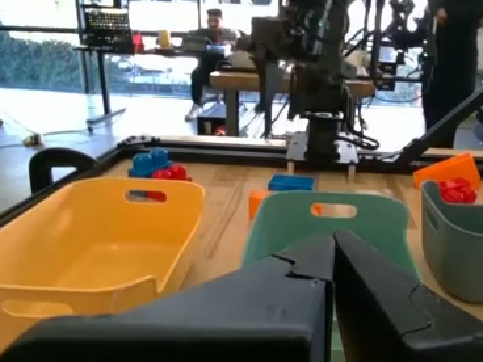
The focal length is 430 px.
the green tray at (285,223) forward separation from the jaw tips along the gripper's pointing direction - 305 mm
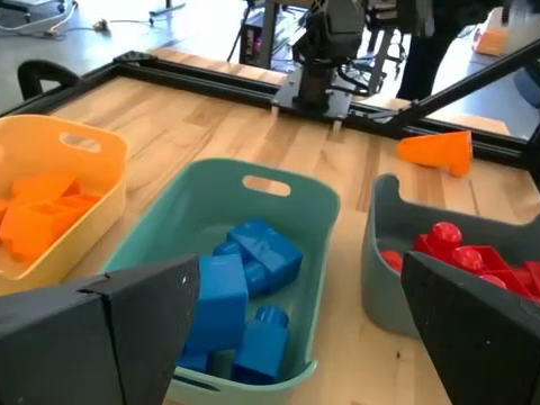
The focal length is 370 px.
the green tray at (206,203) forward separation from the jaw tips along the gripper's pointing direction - 240 mm
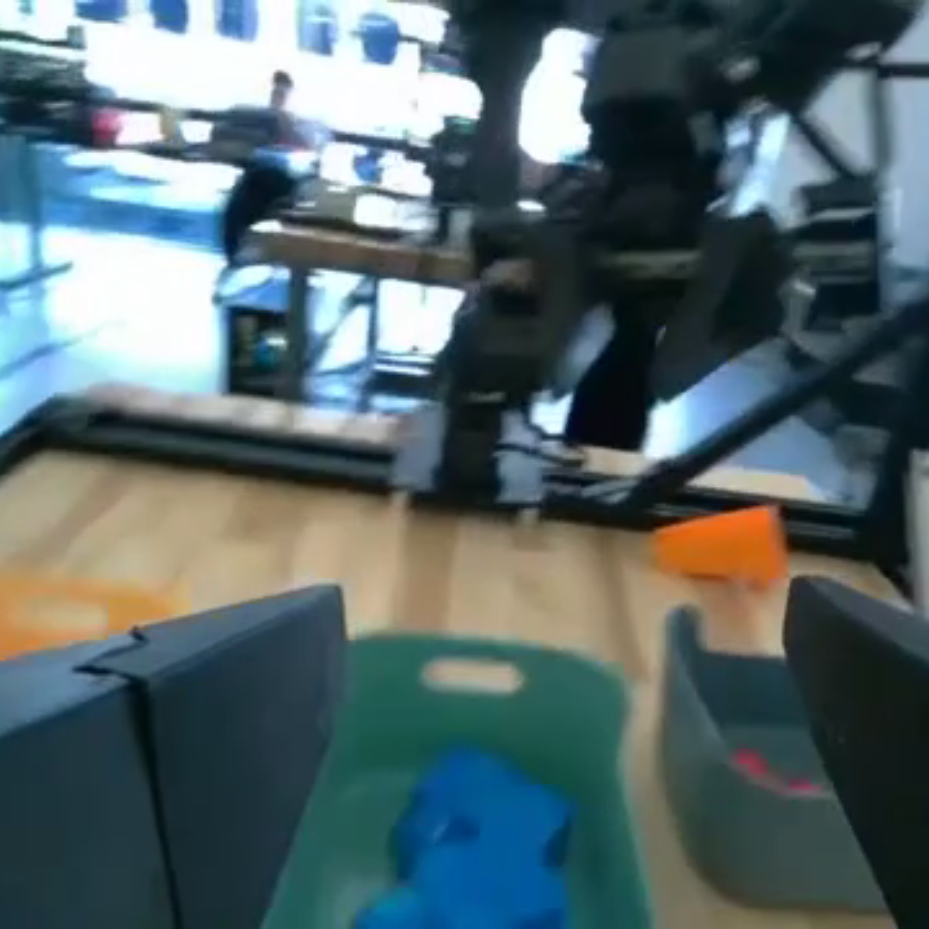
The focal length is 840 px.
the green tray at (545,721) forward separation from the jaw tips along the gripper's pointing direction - 245 mm
